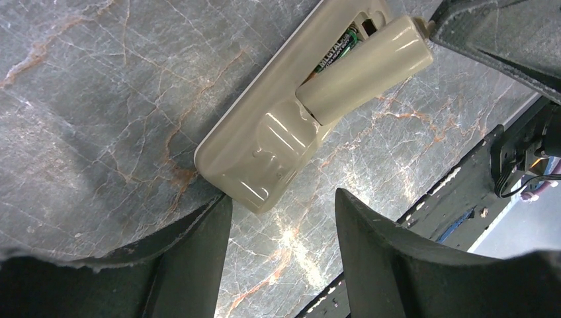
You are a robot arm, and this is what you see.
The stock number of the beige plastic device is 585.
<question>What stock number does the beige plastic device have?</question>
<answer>Stock number 585</answer>
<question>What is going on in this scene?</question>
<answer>A beige plastic device lies on a grey, marble-patterned surface with its cover lifted away and part of a battery showing. Two black gripper fingers reach in from the bottom, and another dark jaw is next to the cover at the top right. Some cluttered items are visible beyond the edge of the surface.</answer>
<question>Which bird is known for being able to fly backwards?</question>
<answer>The hummingbird is known for flying backwards.</answer>
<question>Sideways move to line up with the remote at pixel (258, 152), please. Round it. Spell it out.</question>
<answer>left one centimetre</answer>
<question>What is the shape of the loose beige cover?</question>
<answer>It is roughly rectangular with rounded corners.</answer>
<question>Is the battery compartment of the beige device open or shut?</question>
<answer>The battery compartment is open.</answer>
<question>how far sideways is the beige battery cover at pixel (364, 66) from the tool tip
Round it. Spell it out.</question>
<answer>right four centimetres</answer>
